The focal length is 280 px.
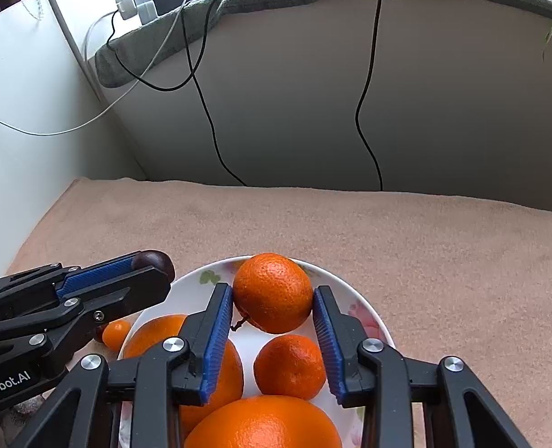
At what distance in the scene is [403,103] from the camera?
0.28 metres

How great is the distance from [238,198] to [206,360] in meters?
0.21

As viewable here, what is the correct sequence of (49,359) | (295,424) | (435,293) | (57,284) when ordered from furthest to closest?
(435,293), (57,284), (295,424), (49,359)

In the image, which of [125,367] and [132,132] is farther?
[132,132]

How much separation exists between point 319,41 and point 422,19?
120 mm

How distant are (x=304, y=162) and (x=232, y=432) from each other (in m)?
0.36

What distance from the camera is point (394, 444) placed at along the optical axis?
0.04 meters

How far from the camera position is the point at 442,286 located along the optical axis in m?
0.17

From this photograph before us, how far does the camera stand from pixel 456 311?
15.2cm

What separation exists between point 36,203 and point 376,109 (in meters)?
0.56

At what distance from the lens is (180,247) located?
0.25m

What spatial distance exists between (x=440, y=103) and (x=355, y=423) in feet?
1.06

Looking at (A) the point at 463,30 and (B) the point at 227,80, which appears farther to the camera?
(B) the point at 227,80

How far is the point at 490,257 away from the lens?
0.545 feet

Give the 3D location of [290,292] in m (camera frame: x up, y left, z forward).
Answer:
(-0.027, -0.006, 0.108)

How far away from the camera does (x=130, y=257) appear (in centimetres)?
13.5

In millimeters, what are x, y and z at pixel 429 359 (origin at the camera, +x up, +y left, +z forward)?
(-84, -95, 139)

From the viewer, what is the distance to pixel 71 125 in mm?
397

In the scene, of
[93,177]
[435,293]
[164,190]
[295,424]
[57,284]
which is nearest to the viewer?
[295,424]

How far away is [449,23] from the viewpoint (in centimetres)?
19.0

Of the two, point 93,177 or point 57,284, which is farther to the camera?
point 93,177

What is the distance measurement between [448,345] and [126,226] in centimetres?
33.1

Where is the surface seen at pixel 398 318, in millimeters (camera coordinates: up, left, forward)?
(-62, -80, 162)
